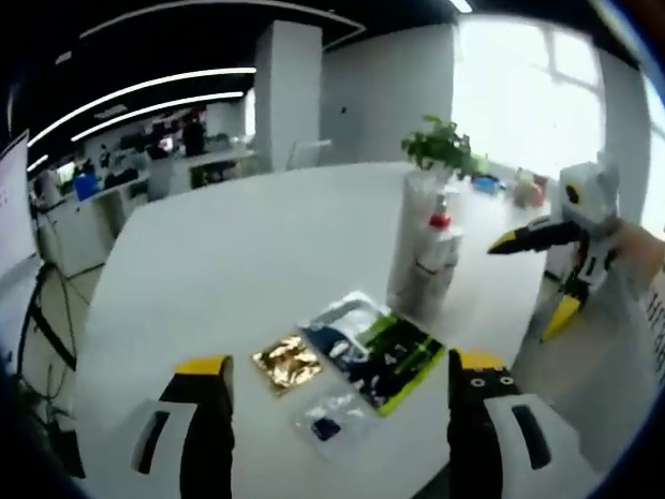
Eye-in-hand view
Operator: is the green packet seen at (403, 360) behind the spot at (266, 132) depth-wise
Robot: no
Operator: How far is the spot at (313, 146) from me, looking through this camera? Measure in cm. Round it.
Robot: It's roughly 130 centimetres from the lens.
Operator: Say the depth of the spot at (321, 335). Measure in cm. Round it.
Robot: 27 centimetres or so.
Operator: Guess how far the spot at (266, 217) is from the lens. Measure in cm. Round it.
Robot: It's 60 centimetres away.
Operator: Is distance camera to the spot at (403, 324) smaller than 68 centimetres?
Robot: yes
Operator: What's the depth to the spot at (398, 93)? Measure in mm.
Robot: It's 2300 millimetres away.
